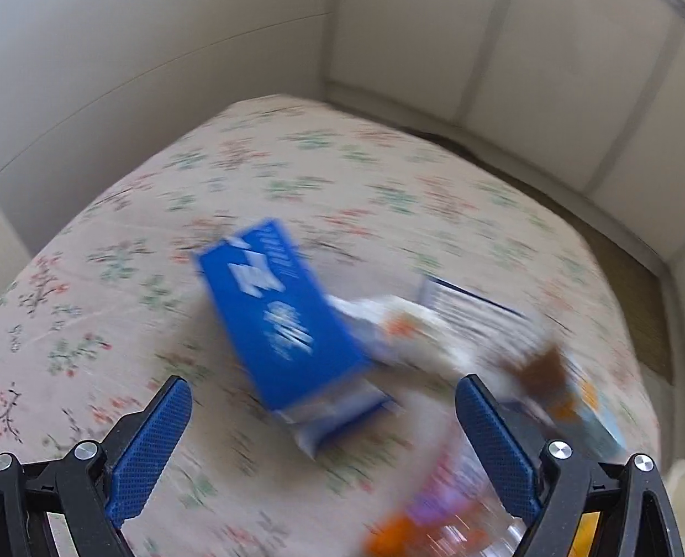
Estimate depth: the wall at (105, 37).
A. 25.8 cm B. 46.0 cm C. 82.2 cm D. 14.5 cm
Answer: A
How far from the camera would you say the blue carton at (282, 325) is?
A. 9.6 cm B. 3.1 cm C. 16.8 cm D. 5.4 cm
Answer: C
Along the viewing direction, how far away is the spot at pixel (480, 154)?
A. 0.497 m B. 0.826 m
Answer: B
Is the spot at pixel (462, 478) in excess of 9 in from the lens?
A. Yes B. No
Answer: B
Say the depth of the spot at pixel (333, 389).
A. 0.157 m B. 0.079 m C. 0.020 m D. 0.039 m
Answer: A
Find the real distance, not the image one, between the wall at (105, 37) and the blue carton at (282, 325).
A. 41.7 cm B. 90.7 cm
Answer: A
